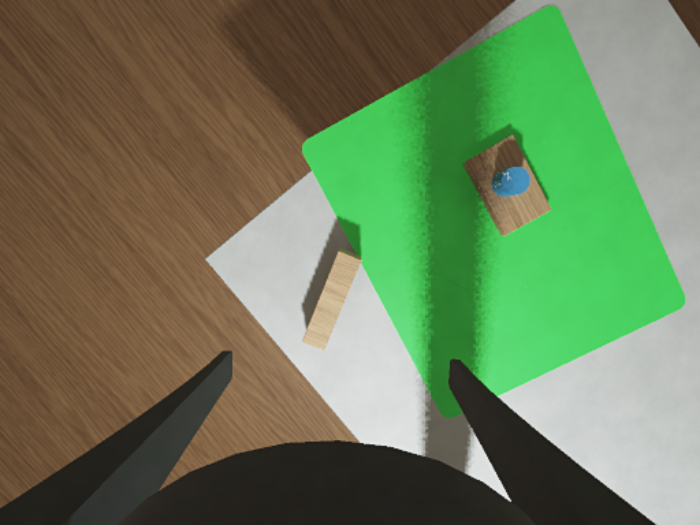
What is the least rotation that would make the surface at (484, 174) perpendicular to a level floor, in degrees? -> 89 deg.
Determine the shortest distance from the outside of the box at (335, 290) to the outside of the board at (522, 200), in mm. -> 194 millimeters.
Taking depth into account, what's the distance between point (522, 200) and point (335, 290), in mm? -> 295 millimeters.
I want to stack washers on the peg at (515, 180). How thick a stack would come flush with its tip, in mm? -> 37 millimeters.
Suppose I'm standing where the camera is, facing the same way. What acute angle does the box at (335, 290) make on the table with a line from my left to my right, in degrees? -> 68 deg.
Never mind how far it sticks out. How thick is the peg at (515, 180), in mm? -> 37 millimeters.
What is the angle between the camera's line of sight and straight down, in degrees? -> 7 deg.
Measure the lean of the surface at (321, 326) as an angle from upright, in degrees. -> 90 deg.
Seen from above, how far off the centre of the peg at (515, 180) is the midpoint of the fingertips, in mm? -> 247 millimeters.
